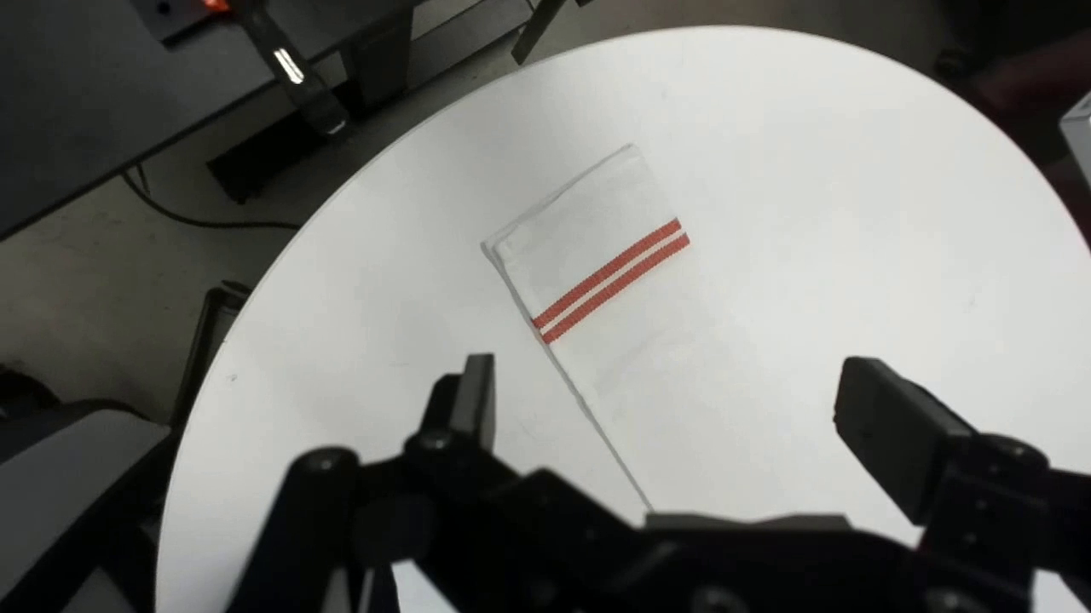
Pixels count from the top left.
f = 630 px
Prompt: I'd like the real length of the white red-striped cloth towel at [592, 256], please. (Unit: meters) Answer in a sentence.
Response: The physical length of the white red-striped cloth towel at [592, 256] comes to roughly 0.254 meters.

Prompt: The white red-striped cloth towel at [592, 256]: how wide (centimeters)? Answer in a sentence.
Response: Measured across, the white red-striped cloth towel at [592, 256] comes to 13.7 centimeters.

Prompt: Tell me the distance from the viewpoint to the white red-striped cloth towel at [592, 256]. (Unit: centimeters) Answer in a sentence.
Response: Relative to the camera, the white red-striped cloth towel at [592, 256] sits at a depth of 51.5 centimeters.

